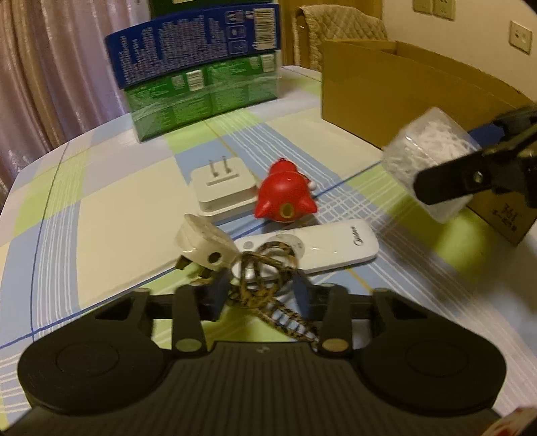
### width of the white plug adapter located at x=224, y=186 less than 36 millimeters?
no

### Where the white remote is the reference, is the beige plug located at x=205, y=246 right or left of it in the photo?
left

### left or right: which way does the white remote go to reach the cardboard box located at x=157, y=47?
left

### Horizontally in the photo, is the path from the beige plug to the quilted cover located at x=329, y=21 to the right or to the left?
right

